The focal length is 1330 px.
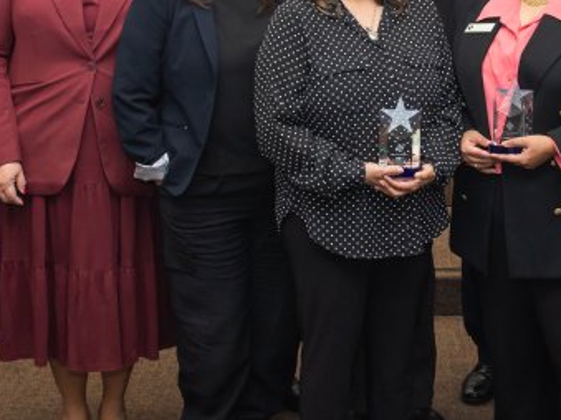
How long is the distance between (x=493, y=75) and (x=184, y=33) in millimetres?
736

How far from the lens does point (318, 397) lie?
10.4 ft

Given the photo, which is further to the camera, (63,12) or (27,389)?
(27,389)

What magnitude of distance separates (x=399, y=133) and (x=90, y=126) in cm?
84

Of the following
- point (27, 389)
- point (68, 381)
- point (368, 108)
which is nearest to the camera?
point (368, 108)

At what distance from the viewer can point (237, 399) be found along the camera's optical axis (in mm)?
3435

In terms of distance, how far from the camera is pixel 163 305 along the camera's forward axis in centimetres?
351

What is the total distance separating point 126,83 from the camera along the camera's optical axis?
317 centimetres

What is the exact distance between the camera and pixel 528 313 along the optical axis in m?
3.14

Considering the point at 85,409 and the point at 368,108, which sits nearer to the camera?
the point at 368,108

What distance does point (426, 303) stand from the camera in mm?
3200

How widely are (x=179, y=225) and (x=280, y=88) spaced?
0.49m

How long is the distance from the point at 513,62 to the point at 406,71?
0.25 meters

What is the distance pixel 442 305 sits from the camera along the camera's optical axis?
493cm

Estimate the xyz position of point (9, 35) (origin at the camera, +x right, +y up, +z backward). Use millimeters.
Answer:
(-675, 437, -3350)

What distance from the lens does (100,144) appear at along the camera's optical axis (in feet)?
10.9

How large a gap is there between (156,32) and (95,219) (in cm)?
52

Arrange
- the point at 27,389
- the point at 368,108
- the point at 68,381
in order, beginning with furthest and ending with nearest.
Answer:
the point at 27,389 > the point at 68,381 > the point at 368,108

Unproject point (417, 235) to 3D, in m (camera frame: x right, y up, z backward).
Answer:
(0.31, -0.06, -3.03)

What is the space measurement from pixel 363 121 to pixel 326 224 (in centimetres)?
25

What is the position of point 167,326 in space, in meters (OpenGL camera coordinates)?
(-0.29, -0.30, -3.55)

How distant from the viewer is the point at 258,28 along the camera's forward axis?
3.18 m
